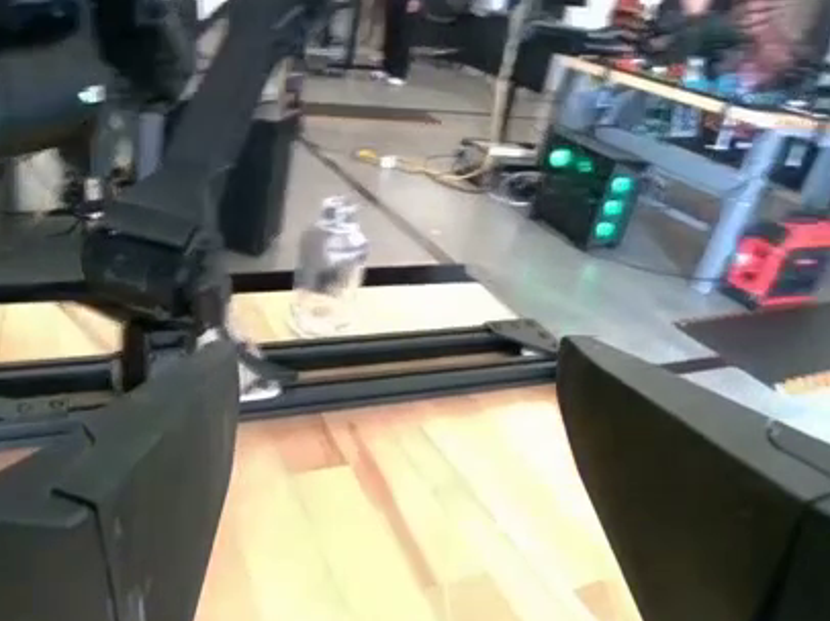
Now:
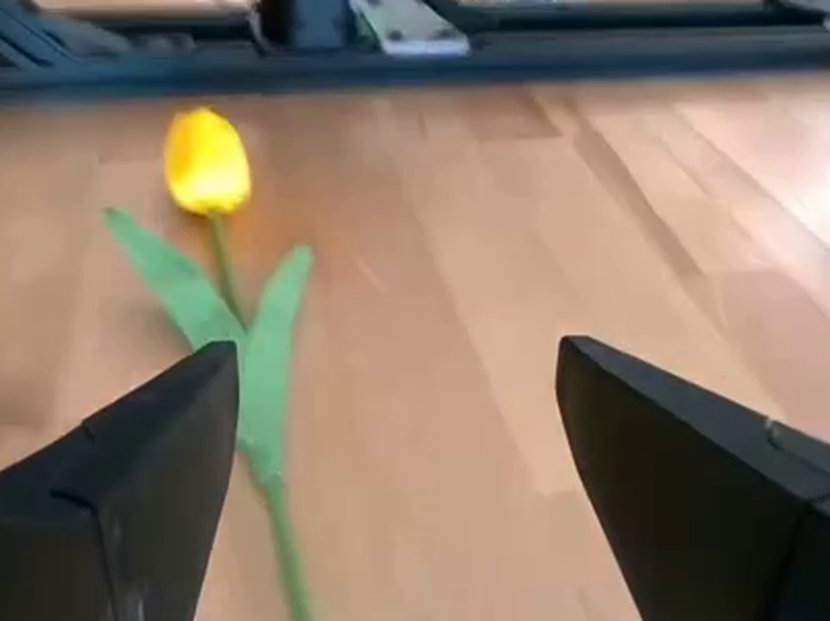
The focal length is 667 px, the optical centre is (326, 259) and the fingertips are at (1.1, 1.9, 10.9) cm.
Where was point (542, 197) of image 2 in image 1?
[331, 524]
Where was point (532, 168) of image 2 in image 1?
[325, 497]
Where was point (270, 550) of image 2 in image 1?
out of view
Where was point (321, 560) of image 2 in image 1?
out of view
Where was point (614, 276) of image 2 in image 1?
[378, 593]
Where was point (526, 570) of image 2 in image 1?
out of view
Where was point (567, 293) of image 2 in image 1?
[346, 613]
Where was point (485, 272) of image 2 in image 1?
[290, 602]
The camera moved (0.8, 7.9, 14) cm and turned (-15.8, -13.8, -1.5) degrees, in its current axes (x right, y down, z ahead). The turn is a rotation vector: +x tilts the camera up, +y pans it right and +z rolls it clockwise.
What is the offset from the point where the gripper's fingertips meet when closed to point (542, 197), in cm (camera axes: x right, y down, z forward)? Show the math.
Same point in image 1: (331, 524)
Lens distortion: small
Without the rotation = (331, 524) rotated by (15.8, 13.8, 1.5) degrees = (486, 333)
Shift in y = 333 - 197 = 136 px
Pixels from centre = 333 - 259 = 74 px
Depth = (focal length * move down - pixels from centre * move ahead) / shift = (667 * 7.9 - 74 * 14) / 136 = (5269.3 - 1036) / 136 = 4233.3 / 136 = 31.1 cm
Right of the camera = (x - centre x) * depth / focal length = (542 - 326) * 31.1 / 667 = 10.1 cm
Down from the camera = (y - centre y) * depth / focal length = (197 - 259) * 31.1 / 667 = -2.9 cm
Offset = (right, down, depth) - fingertips = (10.1, -2.9, 31.1) - (1.1, 1.9, 10.9) = (9.0, -4.8, 20.2) cm
Between the fingers? no
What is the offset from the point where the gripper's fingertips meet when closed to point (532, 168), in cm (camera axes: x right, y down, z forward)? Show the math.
Same point in image 1: (325, 497)
Lens distortion: small
Without the rotation = (325, 497) rotated by (15.8, 13.8, 1.5) degrees = (481, 309)
Shift in y = 309 - 168 = 141 px
Pixels from centre = 309 - 259 = 50 px
Depth = (focal length * move down - pixels from centre * move ahead) / shift = (667 * 7.9 - 50 * 14) / 141 = (5269.3 - 700) / 141 = 4569.3 / 141 = 32.4 cm
Right of the camera = (x - centre x) * depth / focal length = (532 - 326) * 32.4 / 667 = 10.0 cm
Down from the camera = (y - centre y) * depth / focal length = (168 - 259) * 32.4 / 667 = -4.4 cm
Offset = (right, down, depth) - fingertips = (10.0, -4.4, 32.4) - (1.1, 1.9, 10.9) = (8.9, -6.3, 21.5) cm
Between the fingers? no
